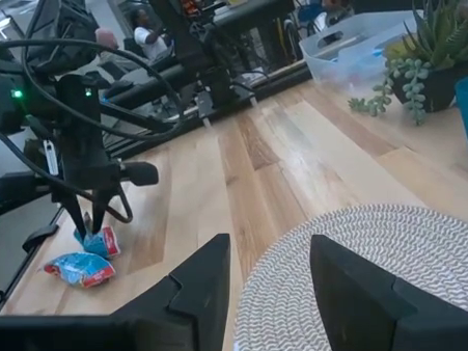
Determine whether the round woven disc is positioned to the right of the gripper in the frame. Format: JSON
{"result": true}

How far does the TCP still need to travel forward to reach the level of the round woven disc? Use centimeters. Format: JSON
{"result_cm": 13.0}

